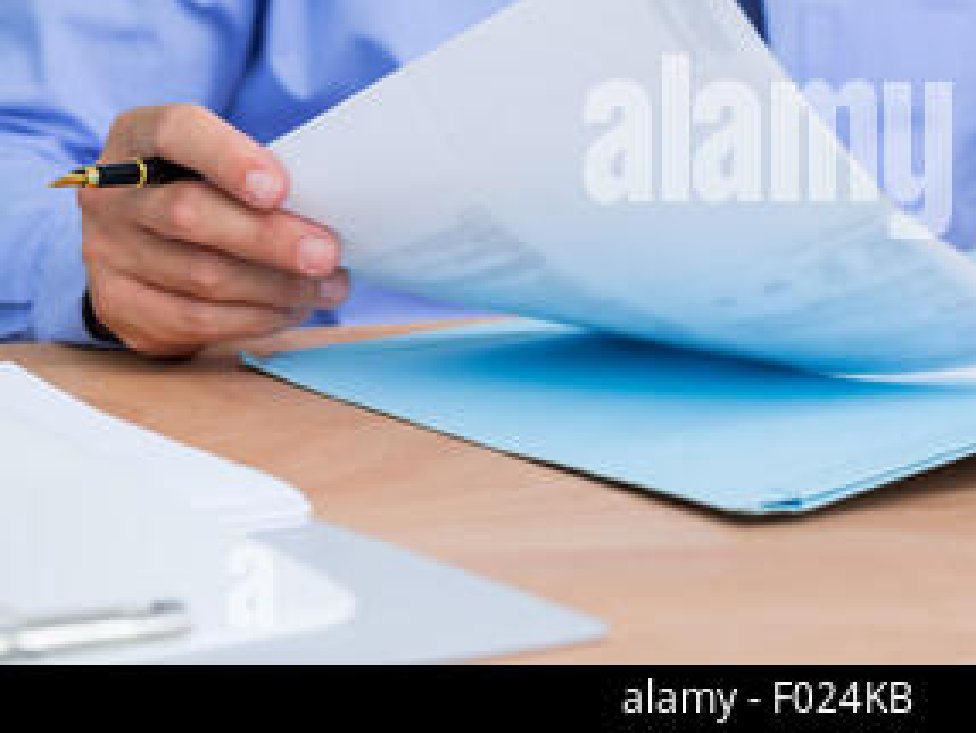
The 3D distance between the blue folder at pixel (861, 417) and the white document at pixel (670, 243) comes to 8.2 centimetres.
